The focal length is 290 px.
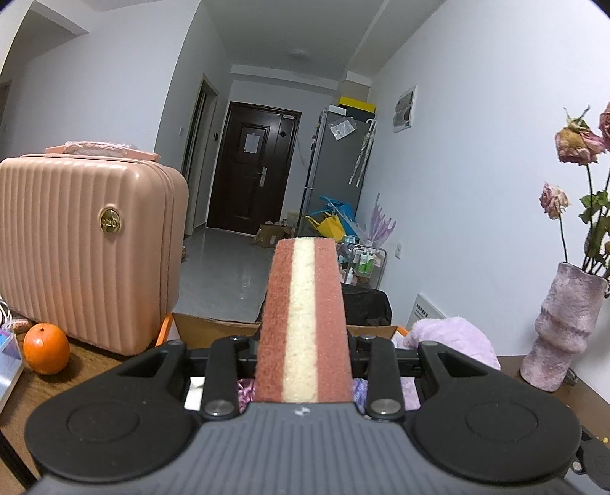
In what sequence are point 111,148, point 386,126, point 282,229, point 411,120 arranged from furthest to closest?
point 282,229 → point 386,126 → point 411,120 → point 111,148

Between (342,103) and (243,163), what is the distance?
210.4cm

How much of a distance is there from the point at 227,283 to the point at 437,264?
1.91 m

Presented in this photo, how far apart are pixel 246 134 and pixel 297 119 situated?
850 mm

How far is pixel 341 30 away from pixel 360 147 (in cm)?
132.6

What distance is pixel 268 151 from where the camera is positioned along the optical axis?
4293 millimetres

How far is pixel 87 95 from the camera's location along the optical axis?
1869 millimetres

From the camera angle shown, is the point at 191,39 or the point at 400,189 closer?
the point at 400,189

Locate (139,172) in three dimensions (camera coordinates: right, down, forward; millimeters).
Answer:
(-162, -81, 239)

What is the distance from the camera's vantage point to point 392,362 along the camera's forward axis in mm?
84

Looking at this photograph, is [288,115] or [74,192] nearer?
[74,192]

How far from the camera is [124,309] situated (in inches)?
10.37

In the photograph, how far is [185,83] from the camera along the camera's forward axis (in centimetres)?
229.5

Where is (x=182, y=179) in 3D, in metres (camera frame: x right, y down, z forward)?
(-0.164, -0.101, 0.351)

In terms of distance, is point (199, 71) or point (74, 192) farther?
point (199, 71)

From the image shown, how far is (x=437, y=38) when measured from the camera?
1.36 meters

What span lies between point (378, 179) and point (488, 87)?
1441 millimetres

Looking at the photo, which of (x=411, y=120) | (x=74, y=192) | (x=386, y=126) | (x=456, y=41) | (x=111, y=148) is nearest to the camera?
(x=74, y=192)

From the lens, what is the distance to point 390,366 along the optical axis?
81 mm

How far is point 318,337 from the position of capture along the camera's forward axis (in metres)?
0.10

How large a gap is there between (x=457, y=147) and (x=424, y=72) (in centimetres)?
86.8

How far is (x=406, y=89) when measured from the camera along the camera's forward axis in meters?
1.89

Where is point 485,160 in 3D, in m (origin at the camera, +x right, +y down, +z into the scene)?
(0.763, -0.395, 0.977)
